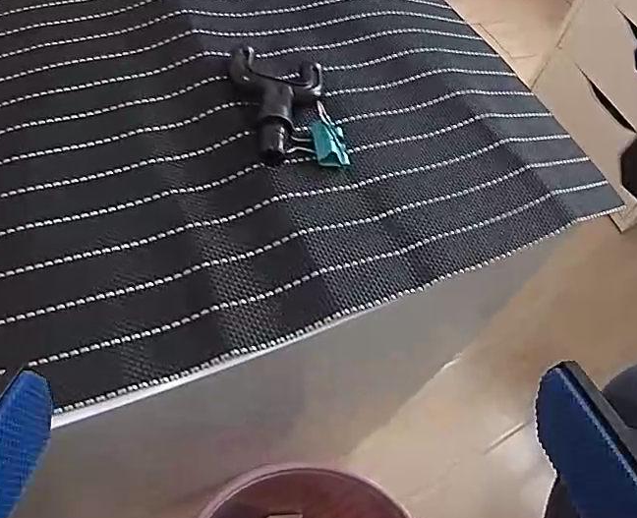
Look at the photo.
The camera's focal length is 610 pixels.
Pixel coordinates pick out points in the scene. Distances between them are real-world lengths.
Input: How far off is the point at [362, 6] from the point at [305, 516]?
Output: 48 cm
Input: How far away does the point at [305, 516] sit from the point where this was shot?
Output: 58 cm
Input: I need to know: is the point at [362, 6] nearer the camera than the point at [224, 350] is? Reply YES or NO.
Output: NO
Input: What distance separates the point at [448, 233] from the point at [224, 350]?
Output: 12 cm
